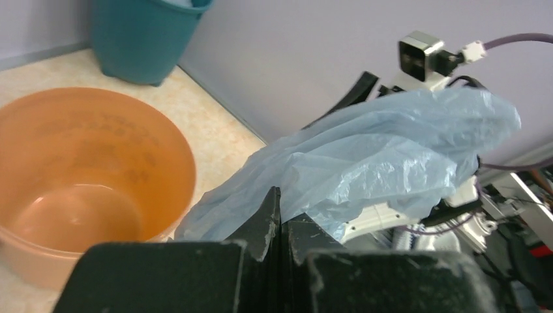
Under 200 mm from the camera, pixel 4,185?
No.
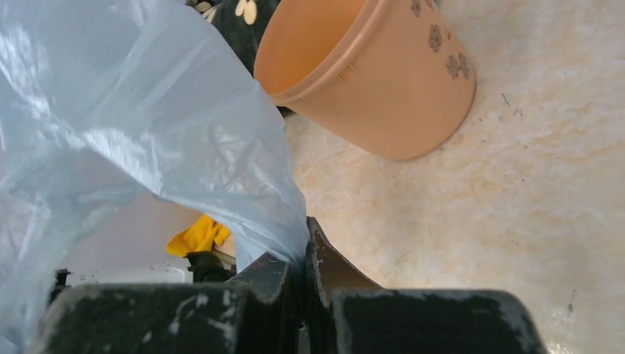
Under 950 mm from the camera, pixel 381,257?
Yes.
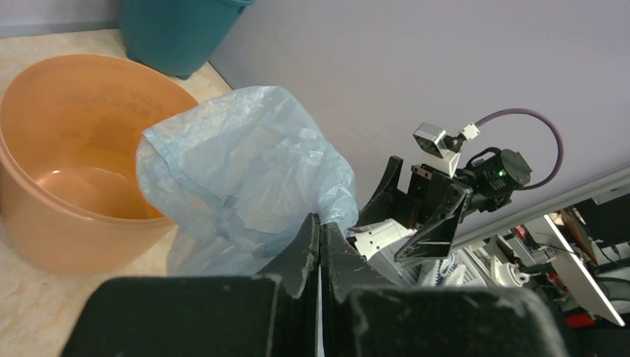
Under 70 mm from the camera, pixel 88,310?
Yes.
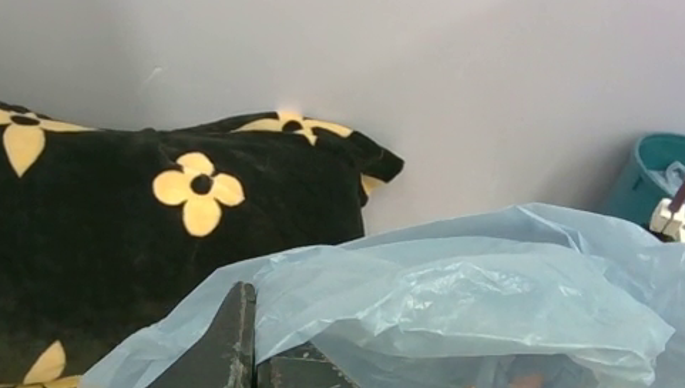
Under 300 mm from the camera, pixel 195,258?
No.
